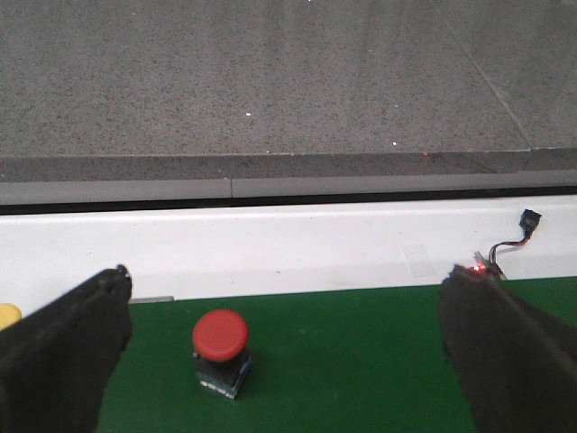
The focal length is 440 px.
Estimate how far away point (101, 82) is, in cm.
59.4
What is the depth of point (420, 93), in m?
0.622
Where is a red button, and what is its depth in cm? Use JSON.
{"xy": [221, 331], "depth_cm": 30.5}
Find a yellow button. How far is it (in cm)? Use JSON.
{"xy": [11, 313], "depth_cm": 38.6}
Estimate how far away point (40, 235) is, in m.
0.533
